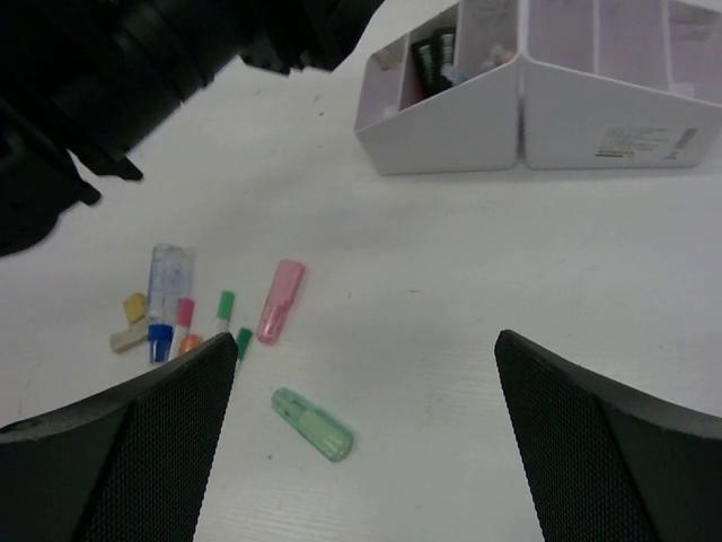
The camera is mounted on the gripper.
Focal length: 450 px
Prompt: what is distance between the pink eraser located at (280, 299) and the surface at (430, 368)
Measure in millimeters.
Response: 158

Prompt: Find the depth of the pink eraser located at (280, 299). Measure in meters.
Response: 0.430

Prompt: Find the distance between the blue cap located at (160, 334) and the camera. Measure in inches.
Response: 17.5

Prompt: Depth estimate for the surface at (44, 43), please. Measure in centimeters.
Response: 18.4

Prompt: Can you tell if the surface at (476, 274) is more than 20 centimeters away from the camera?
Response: Yes.

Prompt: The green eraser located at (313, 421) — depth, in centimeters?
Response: 37.8

